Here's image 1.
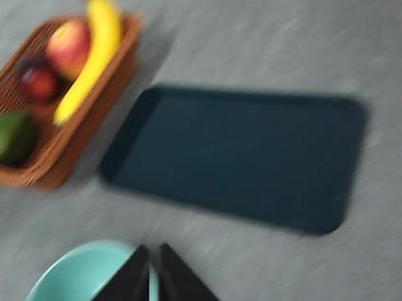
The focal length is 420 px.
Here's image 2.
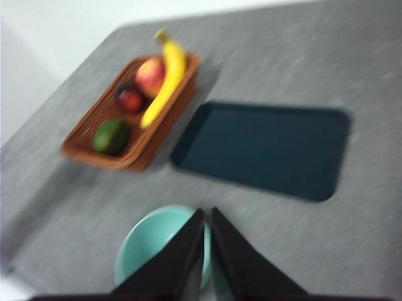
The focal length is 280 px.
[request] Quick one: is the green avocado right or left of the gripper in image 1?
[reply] left
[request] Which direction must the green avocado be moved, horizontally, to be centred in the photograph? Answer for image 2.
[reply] right
